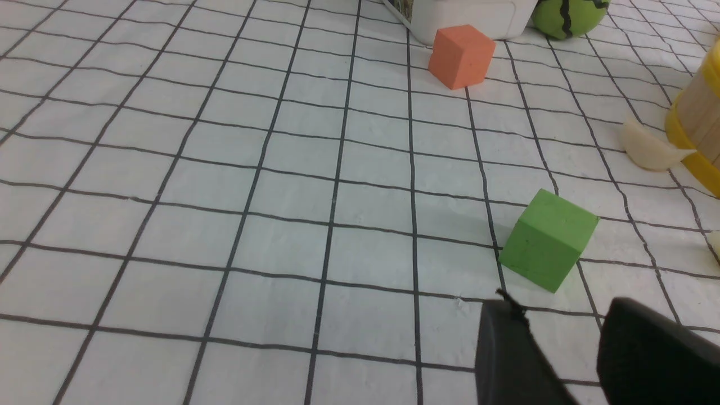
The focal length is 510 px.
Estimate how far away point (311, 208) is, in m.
0.306
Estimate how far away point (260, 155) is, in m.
0.334
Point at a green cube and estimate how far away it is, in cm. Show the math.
Pixel: (556, 225)
Endpoints: (526, 277), (569, 202)
Span in the image = sqrt((569 - 526)^2 + (277 - 202)^2) = 86 px
True span ≈ 4.8 cm
Depth = focal length * true span / span in the image = 510 * 4.8 / 86 = 28.5 cm
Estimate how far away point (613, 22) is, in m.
0.624
